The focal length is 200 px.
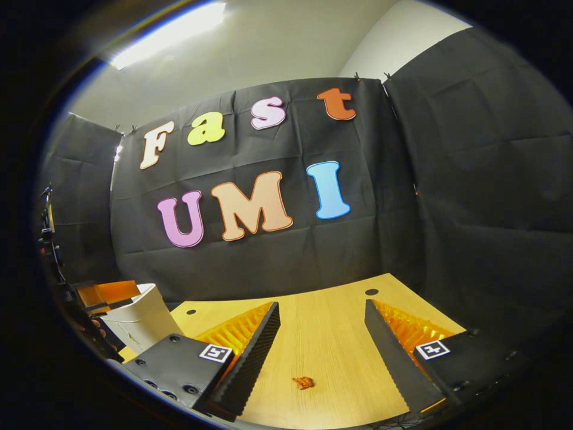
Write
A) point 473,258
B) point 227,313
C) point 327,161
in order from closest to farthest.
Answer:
point 473,258 → point 227,313 → point 327,161

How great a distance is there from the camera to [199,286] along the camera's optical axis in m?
0.98

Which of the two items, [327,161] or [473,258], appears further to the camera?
[327,161]

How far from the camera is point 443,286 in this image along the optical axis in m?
0.72

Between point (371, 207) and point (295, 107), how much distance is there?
809mm

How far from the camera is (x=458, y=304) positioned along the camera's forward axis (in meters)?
0.59

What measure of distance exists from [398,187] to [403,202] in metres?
0.10

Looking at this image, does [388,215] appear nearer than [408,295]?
No

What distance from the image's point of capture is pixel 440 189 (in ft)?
2.33

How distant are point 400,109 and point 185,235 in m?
1.45

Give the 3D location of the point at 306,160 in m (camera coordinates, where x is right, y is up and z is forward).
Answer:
(0.100, 0.331, 1.021)

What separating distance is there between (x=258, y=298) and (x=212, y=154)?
942mm

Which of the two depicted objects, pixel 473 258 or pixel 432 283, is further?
pixel 432 283

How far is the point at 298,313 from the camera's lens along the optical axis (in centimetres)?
71.8

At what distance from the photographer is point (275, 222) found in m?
0.99

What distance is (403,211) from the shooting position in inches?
35.99

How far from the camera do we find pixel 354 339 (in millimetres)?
453

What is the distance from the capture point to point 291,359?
41.8 cm

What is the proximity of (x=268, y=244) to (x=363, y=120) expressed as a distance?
949mm

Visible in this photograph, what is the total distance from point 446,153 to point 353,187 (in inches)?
20.38

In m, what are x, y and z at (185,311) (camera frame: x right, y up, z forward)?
(-0.581, -0.568, 0.853)

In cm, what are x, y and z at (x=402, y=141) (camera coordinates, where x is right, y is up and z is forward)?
(63.3, 50.0, 91.1)

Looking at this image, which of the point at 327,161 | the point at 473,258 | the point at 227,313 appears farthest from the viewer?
the point at 327,161
